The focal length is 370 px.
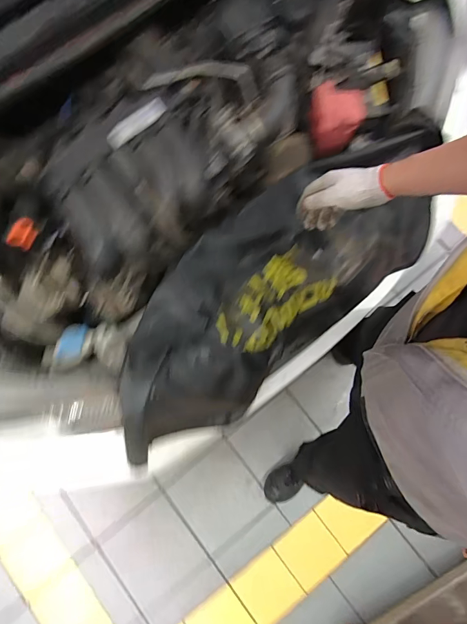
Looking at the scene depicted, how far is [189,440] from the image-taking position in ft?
2.841

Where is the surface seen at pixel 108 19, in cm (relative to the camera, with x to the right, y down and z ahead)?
(-22.6, -52.5, 66.3)

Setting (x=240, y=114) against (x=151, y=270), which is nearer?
(x=240, y=114)

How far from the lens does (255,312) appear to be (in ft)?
2.350

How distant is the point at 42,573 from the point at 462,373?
5.373 feet

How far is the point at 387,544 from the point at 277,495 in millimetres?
540

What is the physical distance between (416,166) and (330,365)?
111.1 cm

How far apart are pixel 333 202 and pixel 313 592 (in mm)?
1492

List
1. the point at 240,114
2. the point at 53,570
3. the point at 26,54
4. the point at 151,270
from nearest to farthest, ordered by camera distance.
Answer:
the point at 26,54 → the point at 240,114 → the point at 151,270 → the point at 53,570

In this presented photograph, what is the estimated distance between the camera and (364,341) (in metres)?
1.115

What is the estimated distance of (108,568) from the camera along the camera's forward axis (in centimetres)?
136.3

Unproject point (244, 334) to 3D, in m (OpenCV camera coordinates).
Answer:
(0.021, 0.045, 0.739)

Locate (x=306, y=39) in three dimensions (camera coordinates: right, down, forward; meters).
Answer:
(0.172, -0.642, 0.868)

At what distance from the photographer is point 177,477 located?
140.9 cm

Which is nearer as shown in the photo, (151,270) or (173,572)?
(151,270)

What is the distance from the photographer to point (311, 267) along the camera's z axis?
76.3cm

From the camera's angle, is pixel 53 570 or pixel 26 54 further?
pixel 53 570

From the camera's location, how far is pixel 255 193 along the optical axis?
0.962m

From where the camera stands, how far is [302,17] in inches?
32.27

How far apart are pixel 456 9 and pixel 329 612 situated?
6.104 ft

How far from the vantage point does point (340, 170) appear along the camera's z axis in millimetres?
616

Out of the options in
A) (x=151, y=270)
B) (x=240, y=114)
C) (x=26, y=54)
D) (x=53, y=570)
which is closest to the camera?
(x=26, y=54)

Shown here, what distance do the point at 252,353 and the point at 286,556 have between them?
1081mm
